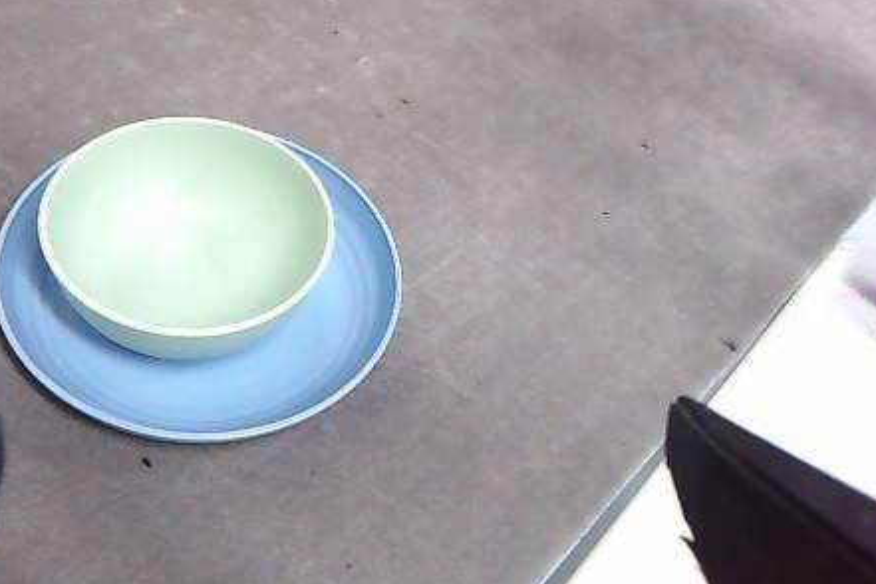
> Tell me the distance between the camera and the blue plate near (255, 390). Answer in inches. Format: JSON
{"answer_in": 16.8}
> What's the approach distance from the fingertips to the green bowl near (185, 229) in inches? Format: JSON
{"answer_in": 13.5}
> For the blue plate, what's the left/right correction for the gripper in inches? Format: JSON Use signs: + is left.
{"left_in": 1.6}
> Looking at the image, does the green bowl sit to the right of the end effector? Format: JSON
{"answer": false}
